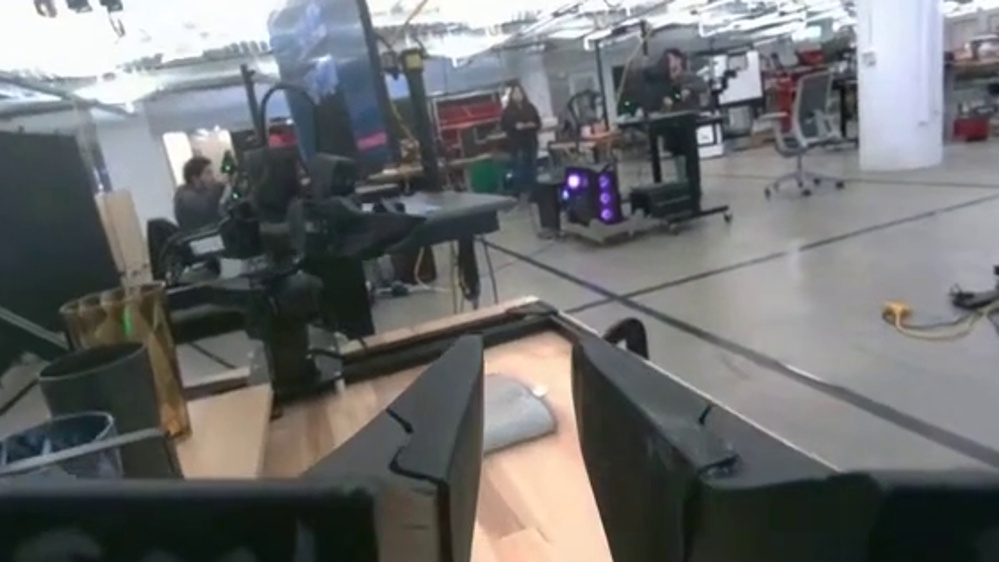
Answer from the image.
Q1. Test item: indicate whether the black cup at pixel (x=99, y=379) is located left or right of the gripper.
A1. left

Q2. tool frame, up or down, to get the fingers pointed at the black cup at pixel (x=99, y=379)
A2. down

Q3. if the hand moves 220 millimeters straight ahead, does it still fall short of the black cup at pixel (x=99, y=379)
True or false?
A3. true

